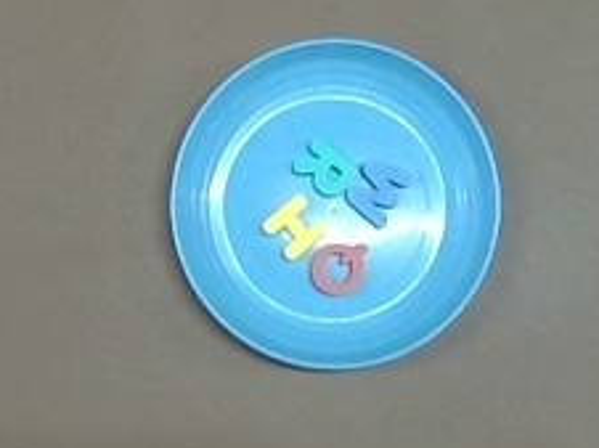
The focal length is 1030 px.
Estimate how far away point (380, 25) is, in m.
0.629
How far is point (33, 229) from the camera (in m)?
0.629
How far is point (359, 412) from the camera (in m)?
0.637
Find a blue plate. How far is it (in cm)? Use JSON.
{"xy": [237, 239], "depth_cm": 62.6}
